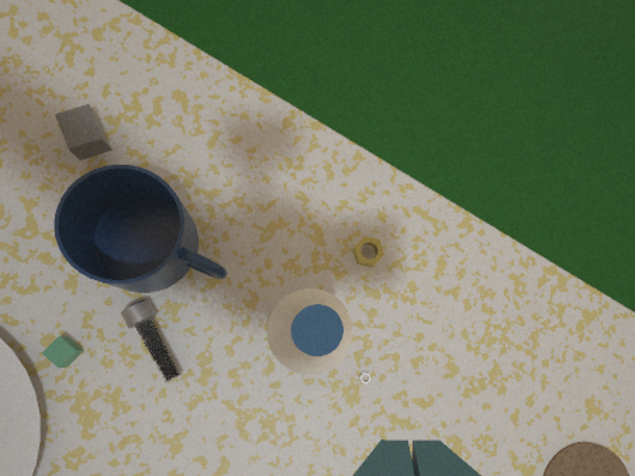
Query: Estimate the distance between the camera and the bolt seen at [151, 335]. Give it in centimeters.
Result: 45.1 centimeters.
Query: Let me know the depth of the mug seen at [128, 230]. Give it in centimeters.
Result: 48.0 centimeters.
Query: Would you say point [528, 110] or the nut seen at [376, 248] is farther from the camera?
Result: Point [528, 110].
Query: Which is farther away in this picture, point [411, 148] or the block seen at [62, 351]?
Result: Point [411, 148].
